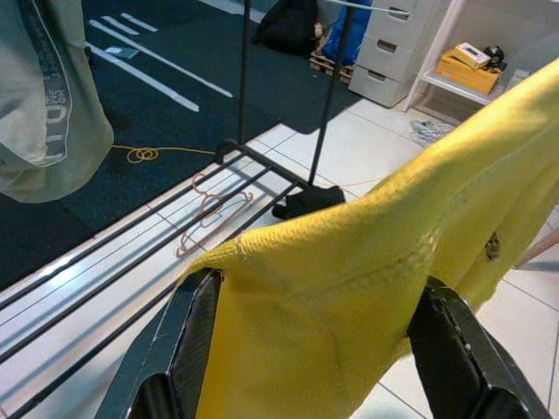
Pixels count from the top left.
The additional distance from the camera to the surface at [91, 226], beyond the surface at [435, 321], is 927 mm.
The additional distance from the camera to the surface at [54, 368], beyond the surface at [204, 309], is 669 mm.
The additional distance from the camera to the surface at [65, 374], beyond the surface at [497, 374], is 672 mm.
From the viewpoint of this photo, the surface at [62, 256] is 954 mm away.
